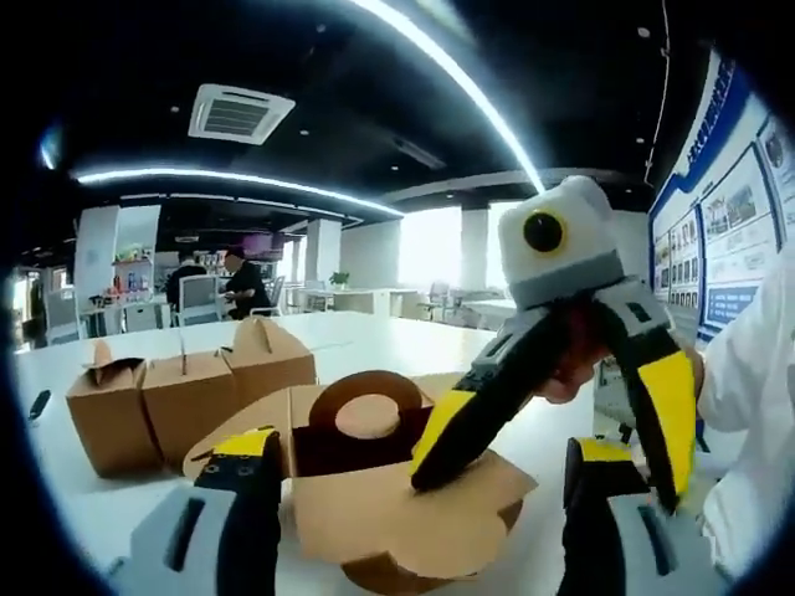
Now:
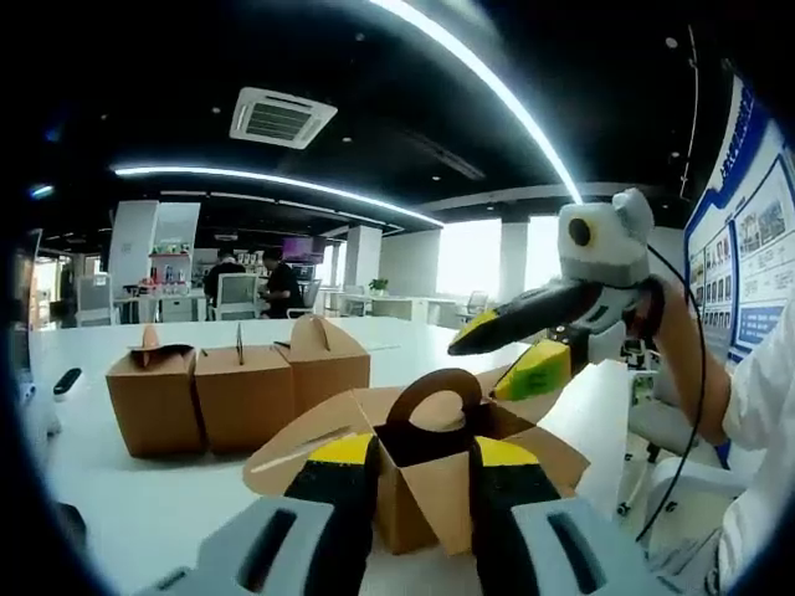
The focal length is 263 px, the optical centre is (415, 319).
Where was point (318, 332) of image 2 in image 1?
[260, 334]
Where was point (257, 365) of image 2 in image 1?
[201, 374]
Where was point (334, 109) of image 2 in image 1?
[292, 103]
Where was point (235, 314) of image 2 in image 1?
[197, 318]
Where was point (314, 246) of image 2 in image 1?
[274, 242]
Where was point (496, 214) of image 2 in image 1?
[456, 201]
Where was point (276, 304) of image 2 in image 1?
[241, 304]
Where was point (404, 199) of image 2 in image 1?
[363, 190]
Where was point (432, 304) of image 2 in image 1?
[394, 295]
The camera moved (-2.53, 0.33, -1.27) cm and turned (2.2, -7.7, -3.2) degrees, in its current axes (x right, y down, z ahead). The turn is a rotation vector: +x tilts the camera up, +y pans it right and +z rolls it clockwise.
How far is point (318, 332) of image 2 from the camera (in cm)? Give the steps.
In image 1: (260, 334)
Lens distortion: too large to triangulate
Depth by eye ~ 29.3 cm
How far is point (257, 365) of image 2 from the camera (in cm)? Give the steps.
In image 1: (201, 374)
Lens distortion: too large to triangulate
Depth by eye ~ 20.9 cm
